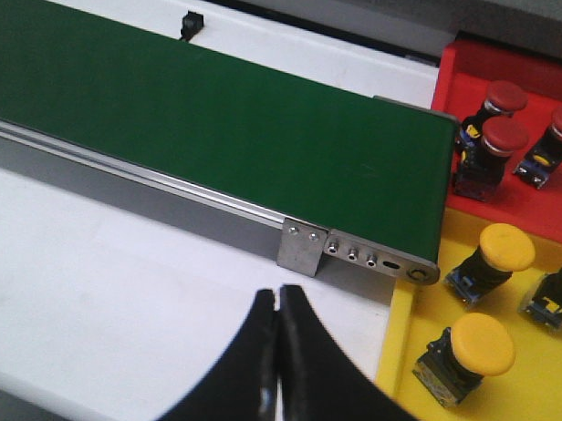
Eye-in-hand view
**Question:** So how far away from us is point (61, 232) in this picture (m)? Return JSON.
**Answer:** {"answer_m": 0.378}

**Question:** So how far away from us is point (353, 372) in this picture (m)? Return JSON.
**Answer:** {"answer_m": 0.076}

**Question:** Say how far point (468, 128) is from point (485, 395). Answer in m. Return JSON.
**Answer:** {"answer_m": 0.238}

